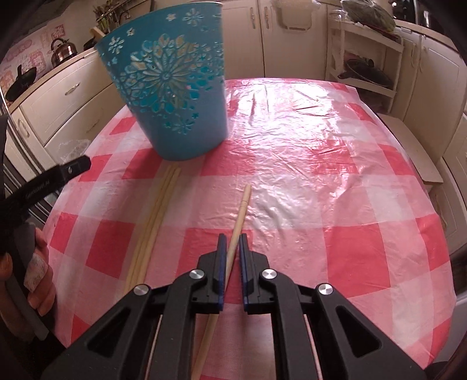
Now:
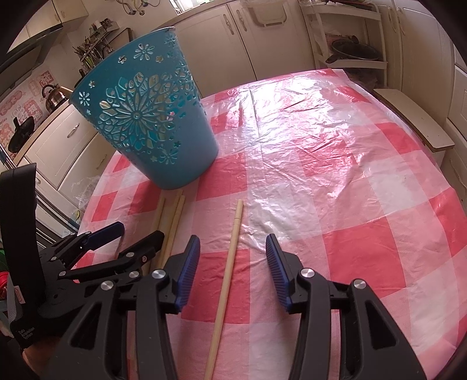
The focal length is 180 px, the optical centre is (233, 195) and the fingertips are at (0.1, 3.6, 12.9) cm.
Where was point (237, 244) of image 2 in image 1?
[242, 224]
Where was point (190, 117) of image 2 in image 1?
[214, 93]
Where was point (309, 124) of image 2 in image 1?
[318, 128]
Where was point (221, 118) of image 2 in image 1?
[233, 104]
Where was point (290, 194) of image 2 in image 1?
[296, 186]
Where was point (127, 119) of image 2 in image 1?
[154, 77]
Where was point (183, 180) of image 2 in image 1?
[188, 153]
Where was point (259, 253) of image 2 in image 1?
[262, 235]
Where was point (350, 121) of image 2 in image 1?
[356, 135]
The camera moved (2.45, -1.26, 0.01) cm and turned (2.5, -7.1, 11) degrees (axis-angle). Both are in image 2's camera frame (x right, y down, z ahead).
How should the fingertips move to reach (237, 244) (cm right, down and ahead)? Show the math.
Same point in image 1: (242, 224)
Lens distortion: small
Corrected for the turn = (242, 224) rotated by (-2.5, 7.1, -11) degrees = (271, 228)
Disparity in x = 271 − 237 = 34 px
Pixels from centre = 271 − 233 = 38 px
Depth = (focal length × move right − pixels from centre × move ahead) ÷ disparity = (180 × 2.45 − 38 × 0.01) ÷ 34 = (441 − 0.38) ÷ 34 = 440.62 ÷ 34 = 13.0 cm
Right of the camera = (x − centre x) × depth ÷ focal length = (237 − 233) × 13.0 ÷ 180 = 0.3 cm
Down from the camera = (y − centre y) × depth ÷ focal length = (244 − 195) × 13.0 ÷ 180 = 3.5 cm
Offset = (right, down, depth) − fingertips = (0.3, 3.5, 13.0) − (0.1, 3.6, 12.9) = (0.2, -0.1, 0.1) cm
Is that point where the fingertips would close? yes
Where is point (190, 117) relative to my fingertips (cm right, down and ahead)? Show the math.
Same point in image 1: (214, 93)
Lens distortion: large, but it mostly cancels out here
Corrected for the turn = (214, 93) rotated by (-2.5, 7.1, -11) degrees = (219, 107)
Disparity in x = 219 − 190 = 29 px
Pixels from centre = 219 − 233 = -14 px
Depth = (focal length × move right − pixels from centre × move ahead) ÷ disparity = (180 × 2.45 − (-14) × 0.01) ÷ 29 = (441 − (-0.14)) ÷ 29 = 441.14 ÷ 29 = 15.2 cm
Right of the camera ≈ -4.0 cm
Down from the camera ≈ -7.3 cm
Offset = (right, down, depth) − fingertips = (-4.0, -7.3, 15.2) − (0.1, 3.6, 12.9) = (-4.1, -10.9, 2.3) cm
Is that point where the fingertips would close? no
